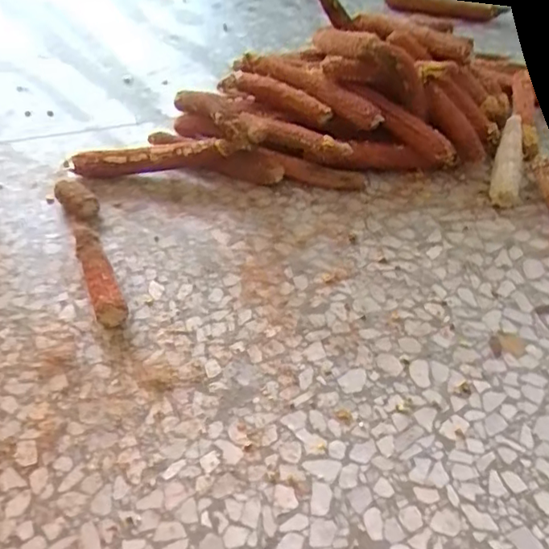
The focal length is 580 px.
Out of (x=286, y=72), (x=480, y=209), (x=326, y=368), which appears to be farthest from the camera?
(x=286, y=72)

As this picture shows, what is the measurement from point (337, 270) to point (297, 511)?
26.6 centimetres

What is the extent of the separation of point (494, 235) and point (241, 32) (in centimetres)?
69.4

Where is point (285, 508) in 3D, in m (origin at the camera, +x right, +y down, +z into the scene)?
(0.009, 0.186, 0.465)

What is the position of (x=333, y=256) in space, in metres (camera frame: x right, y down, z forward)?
(0.066, -0.020, 0.655)

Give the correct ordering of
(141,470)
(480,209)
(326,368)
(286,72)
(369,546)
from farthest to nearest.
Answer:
(286,72)
(480,209)
(326,368)
(141,470)
(369,546)

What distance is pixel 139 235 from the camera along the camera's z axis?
700 mm

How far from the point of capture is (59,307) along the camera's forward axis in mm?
630

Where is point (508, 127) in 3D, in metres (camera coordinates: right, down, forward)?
(0.299, -0.188, 0.746)

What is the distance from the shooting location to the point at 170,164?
30.00 inches

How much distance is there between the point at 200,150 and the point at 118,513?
448 millimetres

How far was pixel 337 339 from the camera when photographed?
575 millimetres

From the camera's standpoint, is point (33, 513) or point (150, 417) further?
point (150, 417)

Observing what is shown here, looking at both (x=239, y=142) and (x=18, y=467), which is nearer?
(x=18, y=467)

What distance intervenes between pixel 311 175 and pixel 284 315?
21.5cm

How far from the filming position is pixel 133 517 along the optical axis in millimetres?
468

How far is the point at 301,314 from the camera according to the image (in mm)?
596

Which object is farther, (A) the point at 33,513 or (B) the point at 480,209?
(B) the point at 480,209

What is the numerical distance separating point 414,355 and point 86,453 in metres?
0.311

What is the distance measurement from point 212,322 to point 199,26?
809mm

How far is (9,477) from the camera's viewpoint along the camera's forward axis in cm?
50.1

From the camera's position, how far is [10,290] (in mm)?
660

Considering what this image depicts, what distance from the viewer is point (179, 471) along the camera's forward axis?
19.36 inches
